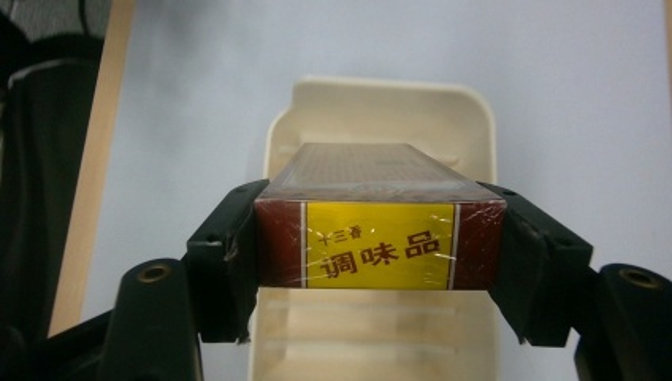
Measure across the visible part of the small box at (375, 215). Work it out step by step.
True size ≈ 5.8 cm
Opposite edges: (257, 215), (503, 215)
Size in pixels = 503 - 257 = 246 px
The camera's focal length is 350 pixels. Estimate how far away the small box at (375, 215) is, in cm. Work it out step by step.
Depth = focal length × true size / size in pixels = 350 × 5.8 / 246 = 8.3 cm
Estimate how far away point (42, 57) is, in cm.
33.8
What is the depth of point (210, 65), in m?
0.303
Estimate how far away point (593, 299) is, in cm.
6.7
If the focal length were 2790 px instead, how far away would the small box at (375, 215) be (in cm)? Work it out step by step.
Depth = focal length × true size / size in pixels = 2790 × 5.8 / 246 = 65.8 cm
